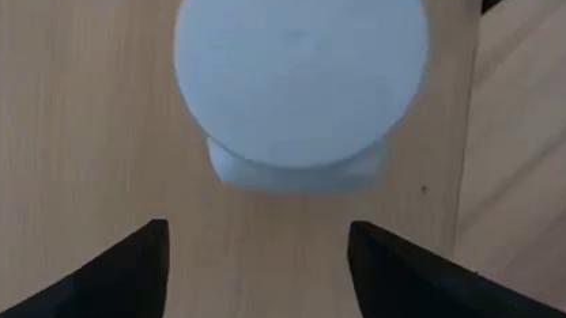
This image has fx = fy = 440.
1. The white cap located at [302, 37] within 2.9cm of the fingers' ends?
[A] No
[B] Yes
A
